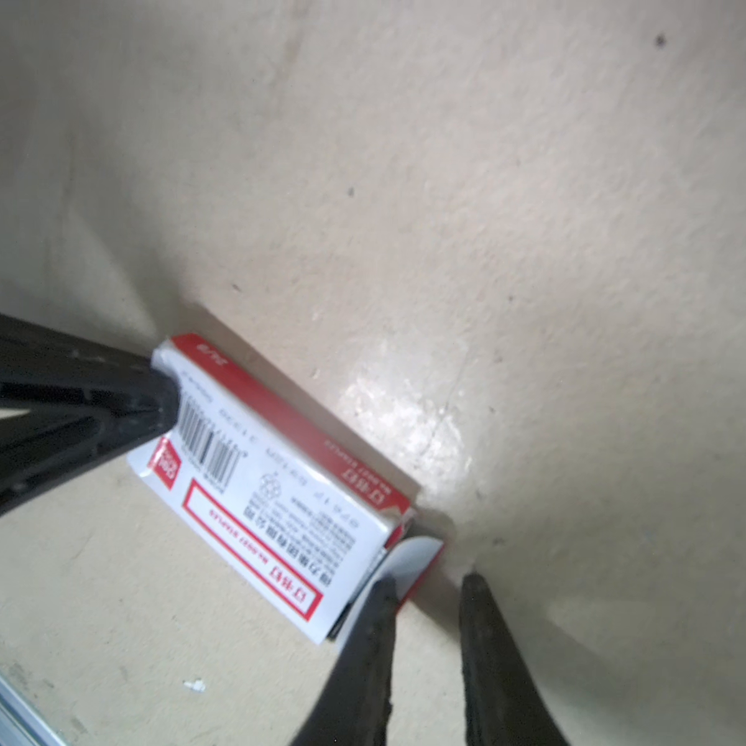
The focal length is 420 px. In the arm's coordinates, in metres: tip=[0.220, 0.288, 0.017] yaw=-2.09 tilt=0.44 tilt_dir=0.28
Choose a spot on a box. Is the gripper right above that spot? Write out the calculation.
Box: pixel (302, 516)
Spot straight below the gripper: (434, 588)
Error right in the picture ≈ -0.029 m
Error up in the picture ≈ 0.018 m
Picture right, in the arm's axes = (cos(yaw), sin(yaw)) = (cos(-2.09), sin(-2.09)) = (-0.496, -0.868)
Picture up, in the arm's axes = (-sin(yaw), cos(yaw)) = (0.868, -0.496)
Move = error right · picture right + error up · picture up = -0.029 · (-0.496, -0.868) + 0.018 · (0.868, -0.496) = (0.030, 0.016) m
New position = tip + move = (0.220, 0.288) + (0.030, 0.016) = (0.250, 0.304) m
Distance to move = √(0.030² + 0.016²) = 0.034 m
Lined up (within 0.02 m)? 0.034 ≥ 0.02, so no
